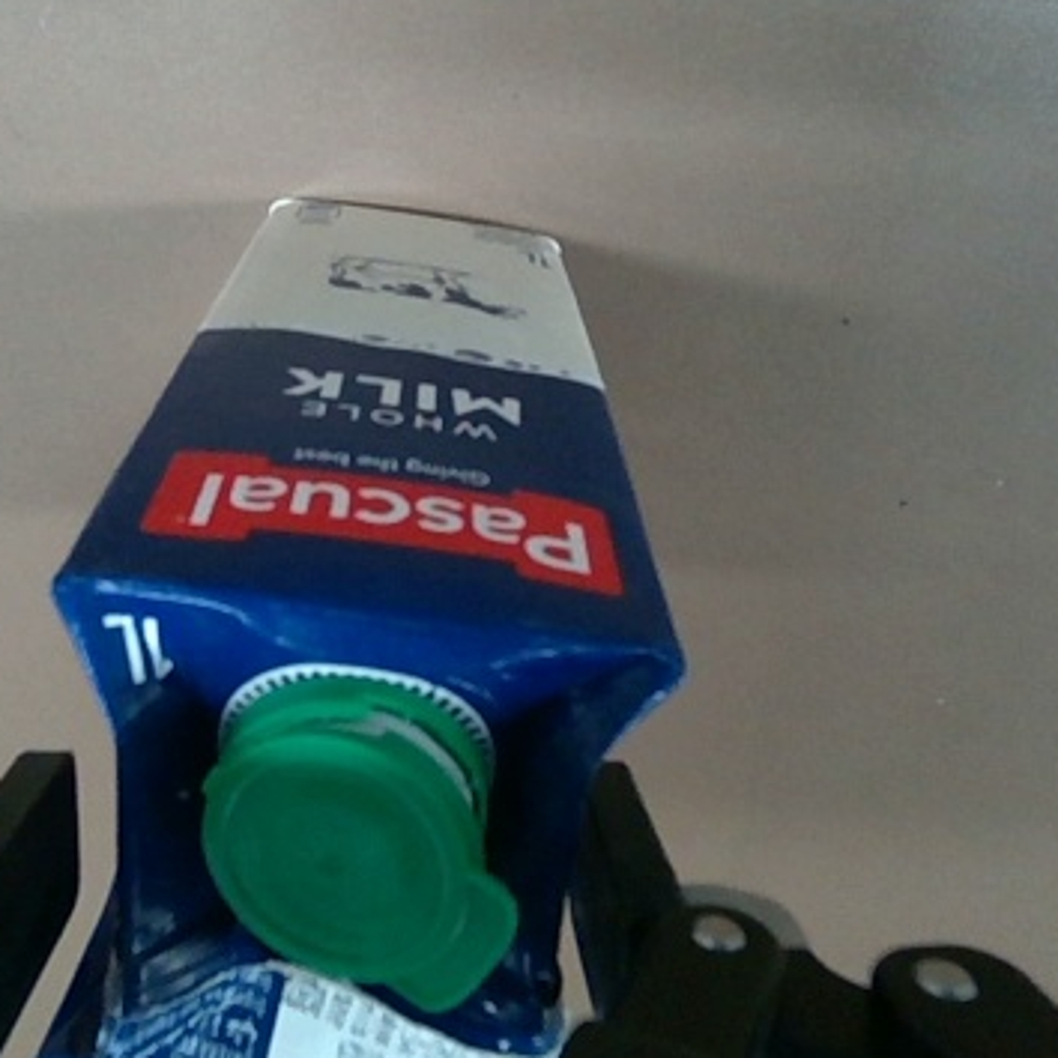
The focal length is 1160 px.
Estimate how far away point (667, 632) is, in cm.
13.3
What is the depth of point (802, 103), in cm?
28.5
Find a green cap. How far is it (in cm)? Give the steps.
Location: (348, 787)
Endpoints: (326, 971), (409, 690)
Size in pixels = √((409 − 326)² + (971 − 690)²) = 293 px
True size ≈ 3.2 cm
Distance from the camera = focal length × true size / size in pixels = 1160 × 3.2 / 293 = 12.7 cm
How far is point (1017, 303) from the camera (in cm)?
30.2
